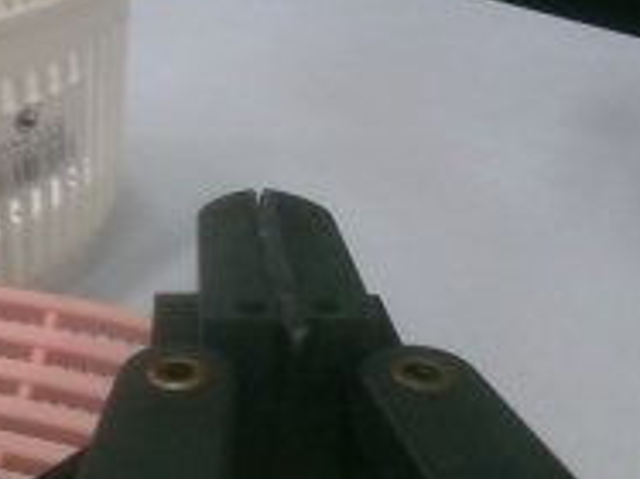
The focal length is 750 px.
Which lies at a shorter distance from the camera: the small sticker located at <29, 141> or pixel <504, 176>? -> The small sticker located at <29, 141>
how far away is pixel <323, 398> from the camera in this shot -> Approx. 8.0 cm
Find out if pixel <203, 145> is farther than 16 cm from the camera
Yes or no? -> Yes
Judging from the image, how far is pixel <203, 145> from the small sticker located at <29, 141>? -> Approx. 13.7 cm
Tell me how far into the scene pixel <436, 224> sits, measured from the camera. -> Approx. 31.6 cm
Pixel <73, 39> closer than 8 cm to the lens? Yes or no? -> No
